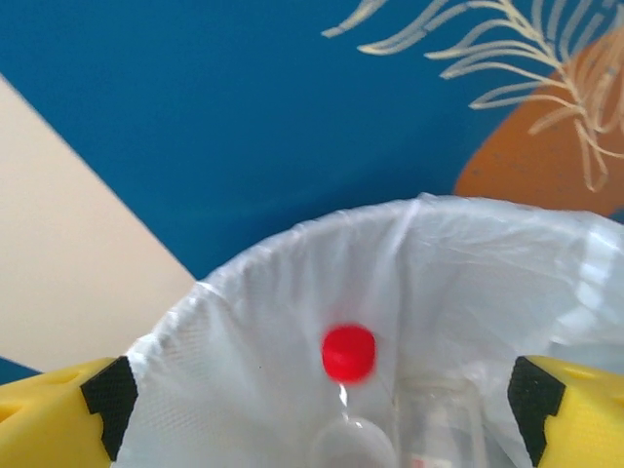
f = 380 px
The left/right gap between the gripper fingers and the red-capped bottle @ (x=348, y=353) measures two centimetres to the right.
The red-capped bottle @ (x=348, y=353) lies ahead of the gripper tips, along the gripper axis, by nine centimetres.
